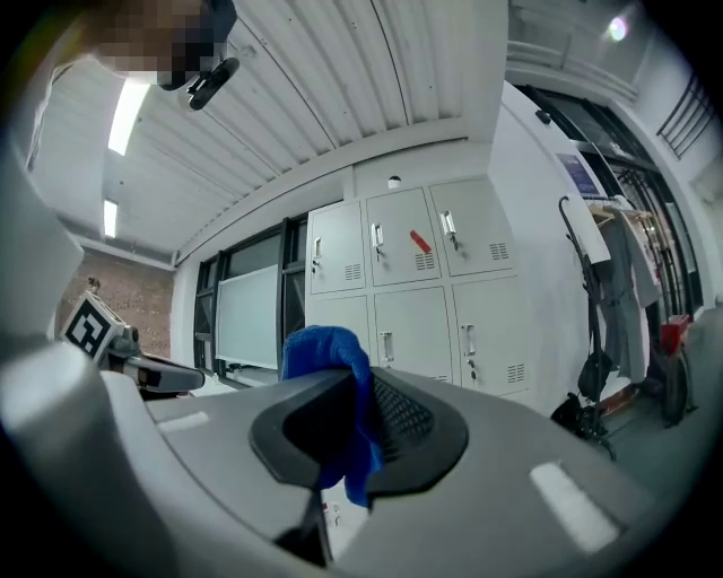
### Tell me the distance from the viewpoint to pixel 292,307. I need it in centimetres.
169.4 centimetres

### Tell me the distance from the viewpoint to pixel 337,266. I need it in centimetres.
72.3 centimetres

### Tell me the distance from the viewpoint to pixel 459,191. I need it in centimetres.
62.8 centimetres

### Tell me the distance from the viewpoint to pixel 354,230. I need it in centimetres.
73.7 centimetres

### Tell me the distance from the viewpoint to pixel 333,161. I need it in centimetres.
142.2 centimetres

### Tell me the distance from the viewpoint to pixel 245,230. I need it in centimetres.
207.5 centimetres

